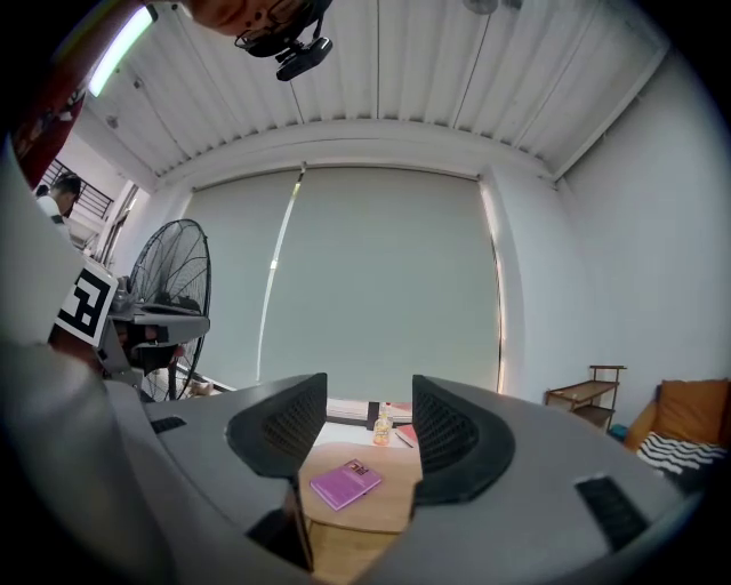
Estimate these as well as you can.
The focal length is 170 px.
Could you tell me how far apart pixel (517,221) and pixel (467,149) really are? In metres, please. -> 0.842
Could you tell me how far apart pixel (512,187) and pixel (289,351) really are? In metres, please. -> 2.321
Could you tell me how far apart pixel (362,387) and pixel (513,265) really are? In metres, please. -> 1.399
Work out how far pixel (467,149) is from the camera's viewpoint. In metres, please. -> 1.231
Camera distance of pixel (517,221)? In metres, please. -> 1.104
